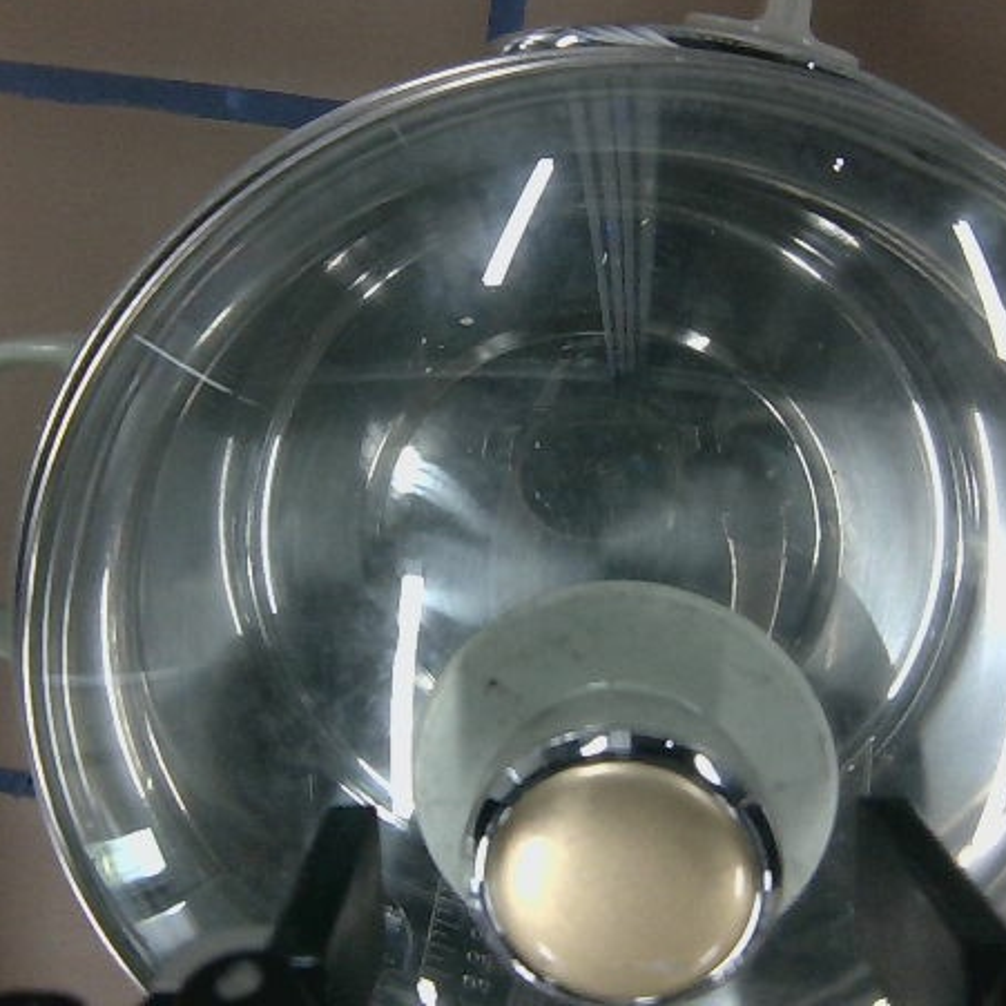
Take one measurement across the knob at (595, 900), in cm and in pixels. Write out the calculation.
Physical size ~ 3.7 cm
Edges: (520, 960), (721, 800)
Apparent size = sqrt((721 - 520)**2 + (960 - 800)**2) = 257 px
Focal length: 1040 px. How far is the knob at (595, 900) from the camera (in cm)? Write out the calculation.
Distance from the camera = focal length * physical size / apparent size = 1040 * 3.7 / 257 = 15.0 cm
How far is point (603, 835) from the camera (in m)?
0.14
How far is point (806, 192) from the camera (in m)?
0.18
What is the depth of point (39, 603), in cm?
19.3
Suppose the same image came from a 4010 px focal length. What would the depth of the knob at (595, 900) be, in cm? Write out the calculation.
Distance from the camera = focal length * physical size / apparent size = 4010 * 3.7 / 257 = 57.7 cm
